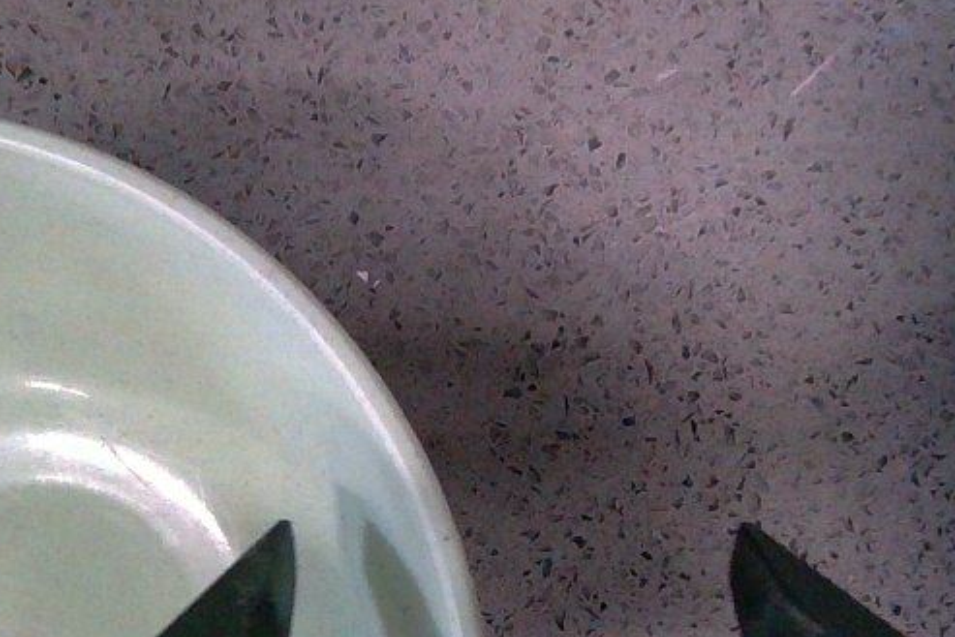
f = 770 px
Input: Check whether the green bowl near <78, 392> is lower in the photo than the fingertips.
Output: No.
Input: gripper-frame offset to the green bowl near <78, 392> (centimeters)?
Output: Left by 6.4 centimeters, up by 0.6 centimeters, forward by 2.6 centimeters.
